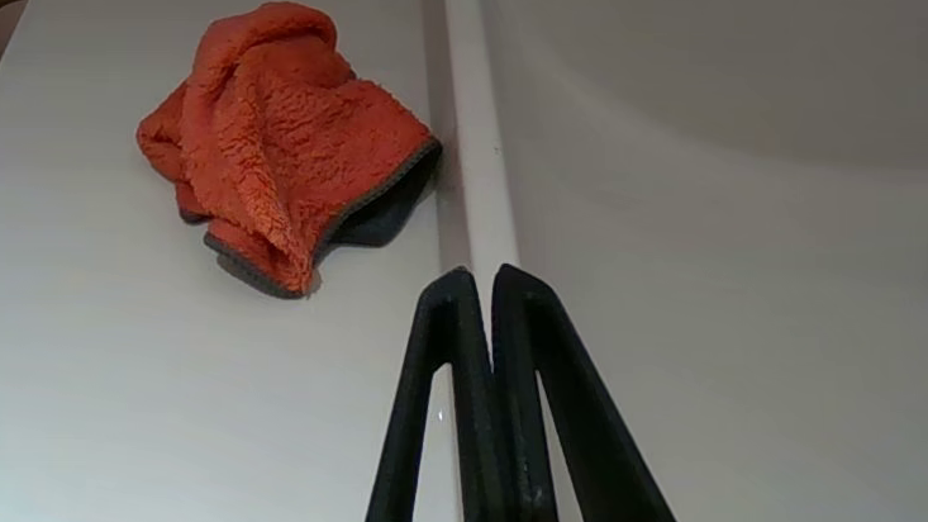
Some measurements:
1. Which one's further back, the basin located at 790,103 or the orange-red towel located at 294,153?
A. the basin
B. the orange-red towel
A
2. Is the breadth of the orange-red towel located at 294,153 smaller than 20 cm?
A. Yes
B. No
A
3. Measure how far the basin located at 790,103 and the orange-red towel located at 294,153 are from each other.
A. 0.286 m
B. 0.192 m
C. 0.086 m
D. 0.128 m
A
